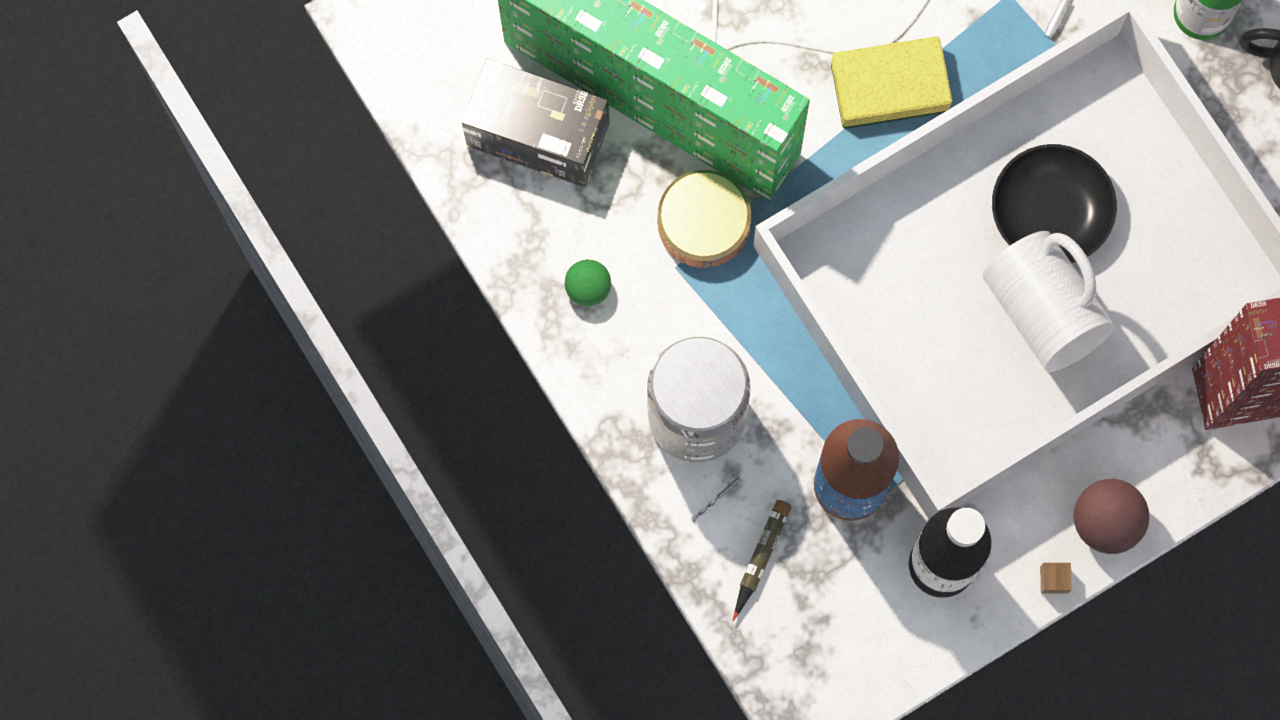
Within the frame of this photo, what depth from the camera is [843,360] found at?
9.198 feet

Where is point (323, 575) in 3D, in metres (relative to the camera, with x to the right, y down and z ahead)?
(-0.358, 0.244, 3.597)

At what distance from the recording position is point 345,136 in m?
3.700

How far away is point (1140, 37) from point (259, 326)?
120.8cm

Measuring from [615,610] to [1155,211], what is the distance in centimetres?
94.4

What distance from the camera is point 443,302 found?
3.660 metres

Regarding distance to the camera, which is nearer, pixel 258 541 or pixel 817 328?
pixel 817 328

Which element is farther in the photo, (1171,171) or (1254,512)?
(1254,512)

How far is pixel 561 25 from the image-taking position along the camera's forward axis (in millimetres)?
2770

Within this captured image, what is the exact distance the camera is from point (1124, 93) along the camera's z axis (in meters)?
2.926

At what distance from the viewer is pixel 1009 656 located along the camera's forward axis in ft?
11.728

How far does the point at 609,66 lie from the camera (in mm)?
2802

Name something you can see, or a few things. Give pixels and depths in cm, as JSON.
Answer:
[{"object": "bottle", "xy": [855, 469], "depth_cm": 268.2}, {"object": "sponge", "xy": [891, 82], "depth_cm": 289.9}]

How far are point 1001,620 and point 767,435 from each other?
10.49 inches

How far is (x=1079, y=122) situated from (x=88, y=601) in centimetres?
132.1

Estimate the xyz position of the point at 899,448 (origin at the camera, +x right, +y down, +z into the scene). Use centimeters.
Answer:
(22.7, 7.8, 278.7)

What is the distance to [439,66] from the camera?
294.0cm

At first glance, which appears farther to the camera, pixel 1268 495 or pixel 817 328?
pixel 1268 495
